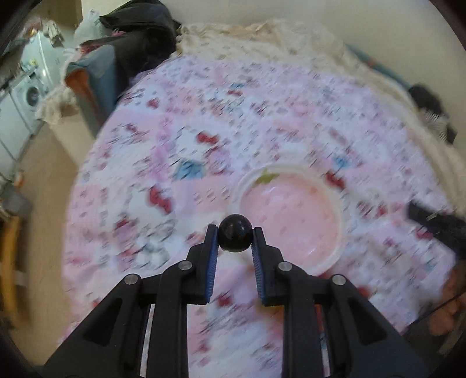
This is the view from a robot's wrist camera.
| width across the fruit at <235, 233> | 2.2 centimeters. |
